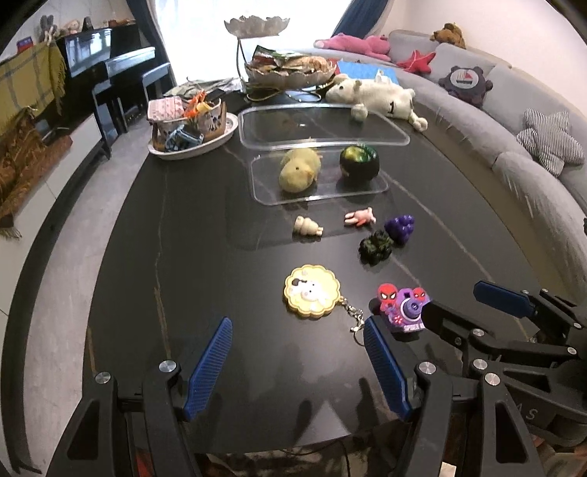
Prompt: In the actual world, the keychain near x=314, y=296 is how far from the tiered snack stand near x=283, y=67?
Options: 52.2 in | 24.9 in | 5.7 in | 11.9 in
Response: 24.9 in

Prompt: What's the camera's distance to the yellow plush near x=299, y=170?
Options: 4.2 in | 12.5 in | 21.4 in | 7.3 in
Response: 12.5 in

Prompt: Depth to the dark green ball near x=359, y=162, please.
Options: 5.5 in | 8.4 in | 13.0 in
Response: 13.0 in

Prompt: Between the keychain near x=314, y=296 and the white plush animal near x=378, y=96, which is at greater depth?
Options: the white plush animal | the keychain
Response: the white plush animal

